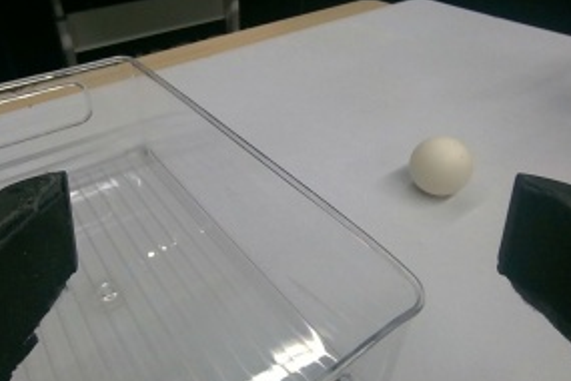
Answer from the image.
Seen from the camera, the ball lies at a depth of 28 cm.
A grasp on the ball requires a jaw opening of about 4 cm.
